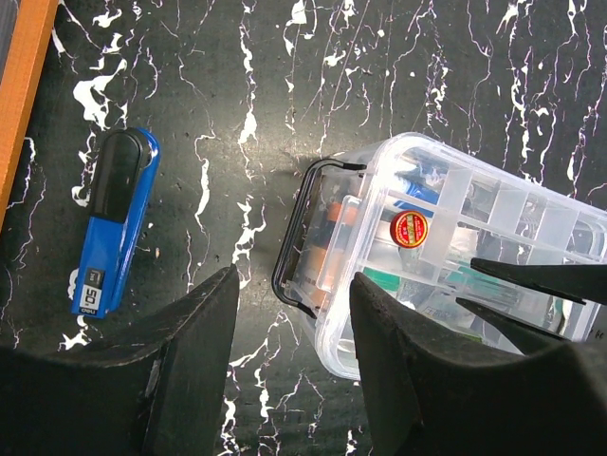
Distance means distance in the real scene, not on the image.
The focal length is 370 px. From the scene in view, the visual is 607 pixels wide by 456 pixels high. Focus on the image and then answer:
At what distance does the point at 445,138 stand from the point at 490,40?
111 mm

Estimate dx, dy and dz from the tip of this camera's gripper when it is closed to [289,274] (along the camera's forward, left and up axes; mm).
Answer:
(203, 5, -22)

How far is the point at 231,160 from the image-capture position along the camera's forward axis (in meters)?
0.326

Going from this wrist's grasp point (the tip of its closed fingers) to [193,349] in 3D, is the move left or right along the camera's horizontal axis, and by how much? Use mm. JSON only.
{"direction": "left", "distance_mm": 23}

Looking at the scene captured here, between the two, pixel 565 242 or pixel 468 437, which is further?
pixel 565 242

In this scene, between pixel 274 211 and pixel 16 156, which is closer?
pixel 16 156

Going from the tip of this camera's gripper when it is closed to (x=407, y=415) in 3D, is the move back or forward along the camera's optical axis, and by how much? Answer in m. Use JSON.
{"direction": "back", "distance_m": 0.081}

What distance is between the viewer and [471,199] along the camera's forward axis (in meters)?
0.263

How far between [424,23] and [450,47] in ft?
0.118

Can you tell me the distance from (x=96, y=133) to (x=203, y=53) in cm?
10.9

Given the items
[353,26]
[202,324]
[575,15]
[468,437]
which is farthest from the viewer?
[575,15]

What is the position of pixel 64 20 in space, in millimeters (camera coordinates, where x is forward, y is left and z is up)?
(282, 178, 161)

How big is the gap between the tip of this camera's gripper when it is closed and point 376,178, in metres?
0.105

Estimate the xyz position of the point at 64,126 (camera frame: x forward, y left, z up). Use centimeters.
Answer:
(29.1, 18.3, 8.2)

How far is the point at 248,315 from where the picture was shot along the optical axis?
0.348 metres

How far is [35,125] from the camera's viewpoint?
28.6cm

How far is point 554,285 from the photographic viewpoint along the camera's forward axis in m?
0.201

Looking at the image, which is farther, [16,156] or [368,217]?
[16,156]

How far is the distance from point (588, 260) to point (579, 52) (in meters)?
0.271

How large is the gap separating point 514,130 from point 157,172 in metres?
0.365

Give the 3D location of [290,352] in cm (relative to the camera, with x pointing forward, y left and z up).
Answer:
(36.3, 0.6, -11.9)

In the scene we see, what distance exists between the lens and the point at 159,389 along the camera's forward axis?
0.069 meters

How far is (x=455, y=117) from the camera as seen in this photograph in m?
0.376

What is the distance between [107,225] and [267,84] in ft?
0.581

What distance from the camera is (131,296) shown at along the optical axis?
31.9 cm

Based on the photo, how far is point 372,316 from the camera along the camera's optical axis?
0.330ft

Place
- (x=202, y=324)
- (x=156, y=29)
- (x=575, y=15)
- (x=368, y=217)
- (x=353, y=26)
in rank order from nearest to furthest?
(x=202, y=324), (x=368, y=217), (x=156, y=29), (x=353, y=26), (x=575, y=15)
